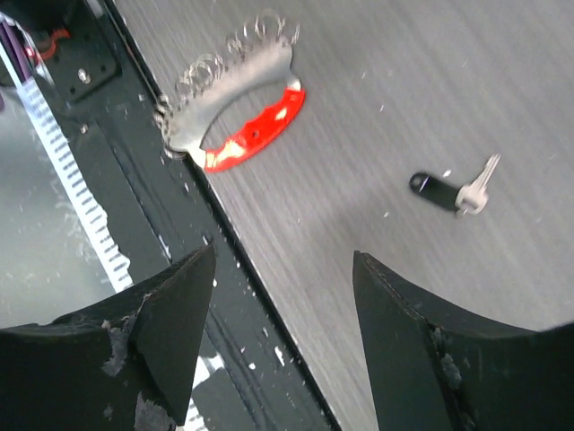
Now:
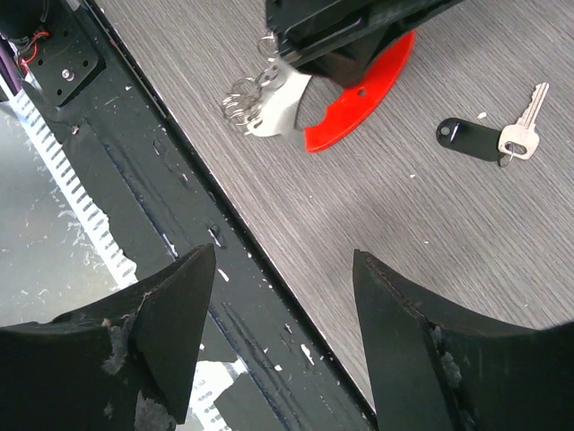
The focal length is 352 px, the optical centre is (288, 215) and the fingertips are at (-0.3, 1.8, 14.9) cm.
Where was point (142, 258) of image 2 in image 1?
[136, 255]
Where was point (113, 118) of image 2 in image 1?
[123, 123]
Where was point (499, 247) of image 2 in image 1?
[447, 282]
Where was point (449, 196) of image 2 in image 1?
[414, 235]
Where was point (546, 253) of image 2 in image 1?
[482, 290]
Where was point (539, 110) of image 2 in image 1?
[490, 177]
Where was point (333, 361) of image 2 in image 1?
[300, 364]
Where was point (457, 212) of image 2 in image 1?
[419, 249]
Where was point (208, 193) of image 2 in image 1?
[207, 205]
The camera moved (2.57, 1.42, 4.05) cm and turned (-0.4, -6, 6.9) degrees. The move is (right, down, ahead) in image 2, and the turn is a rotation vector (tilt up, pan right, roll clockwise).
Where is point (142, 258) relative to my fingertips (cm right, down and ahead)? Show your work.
Match in image 1: (136, 255)
Lens distortion: small
Corrected for the turn = (136, 255) rotated by (0.4, 6, -6.9) degrees = (183, 266)
Disparity in x = 183 − 142 = 41 px
Pixels from centre = 183 − 288 = -105 px
Depth = (focal length × move right − pixels from centre × move ahead) / disparity = (352 × 2.57 − (-105) × 4.05) / 41 = (904.64 − (-425.25)) / 41 = 1329.89 / 41 = 32.4 cm
Right of the camera = (x − centre x) × depth / focal length = (142 − 288) × 32.4 / 352 = -13.4 cm
Down from the camera = (y − centre y) × depth / focal length = (258 − 215) × 32.4 / 352 = 4.0 cm
From the fingertips = (right, down, depth) − fingertips = (-13.4, 4.0, 32.4) − (-0.3, 1.8, 14.9) = (-13.1, 2.2, 17.5) cm
Would the fingertips close on that exact spot? no
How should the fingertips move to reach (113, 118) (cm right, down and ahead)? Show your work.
Match in image 1: (123, 123)
Lens distortion: small
Corrected for the turn = (123, 123) rotated by (0.4, 6, -6.9) degrees = (156, 142)
Disparity in x = 156 − 113 = 43 px
Pixels from centre = 156 − 288 = -132 px
Depth = (focal length × move right − pixels from centre × move ahead) / disparity = (352 × 2.57 − (-132) × 4.05) / 43 = (904.64 − (-534.6)) / 43 = 1439.24 / 43 = 33.5 cm
Right of the camera ≈ -16.8 cm
Down from the camera ≈ -9.3 cm
From the fingertips = (right, down, depth) − fingertips = (-16.8, -9.3, 33.5) − (-0.3, 1.8, 14.9) = (-16.5, -11.1, 18.6) cm
Would the fingertips close on that exact spot? no
